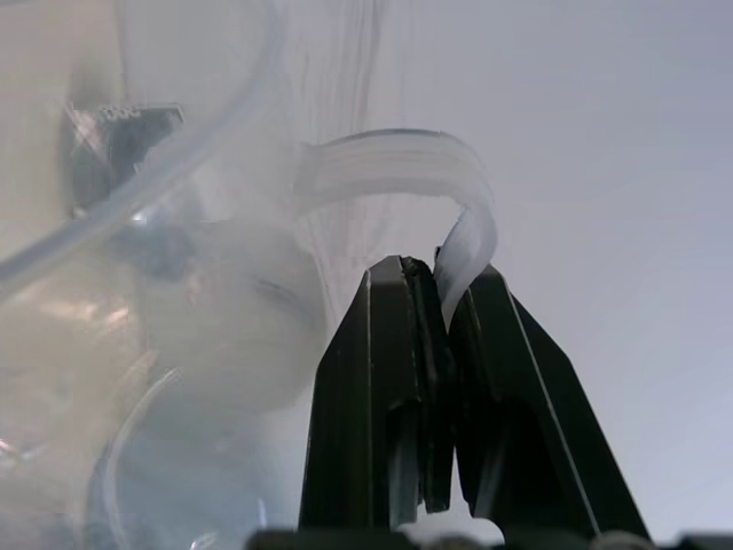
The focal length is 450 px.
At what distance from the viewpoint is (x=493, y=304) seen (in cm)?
6.6

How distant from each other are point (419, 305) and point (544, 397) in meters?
0.02

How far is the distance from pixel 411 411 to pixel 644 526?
3.0 centimetres

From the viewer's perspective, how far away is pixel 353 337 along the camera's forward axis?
6.5cm

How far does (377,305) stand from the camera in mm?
68

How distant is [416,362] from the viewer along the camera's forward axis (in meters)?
0.06

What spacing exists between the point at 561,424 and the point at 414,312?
25 mm

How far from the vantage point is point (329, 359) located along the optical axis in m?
0.06

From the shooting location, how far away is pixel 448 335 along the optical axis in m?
0.07

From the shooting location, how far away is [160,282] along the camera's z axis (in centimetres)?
14.2

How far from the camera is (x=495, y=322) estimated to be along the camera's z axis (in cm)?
6.3

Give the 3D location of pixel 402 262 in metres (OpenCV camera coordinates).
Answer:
(0.006, -0.002, 0.078)

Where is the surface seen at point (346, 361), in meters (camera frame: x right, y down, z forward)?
(-0.003, 0.012, 0.062)

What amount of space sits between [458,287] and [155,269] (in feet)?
0.36

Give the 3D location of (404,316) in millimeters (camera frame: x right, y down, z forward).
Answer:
(6, 7, 66)

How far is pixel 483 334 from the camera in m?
0.06
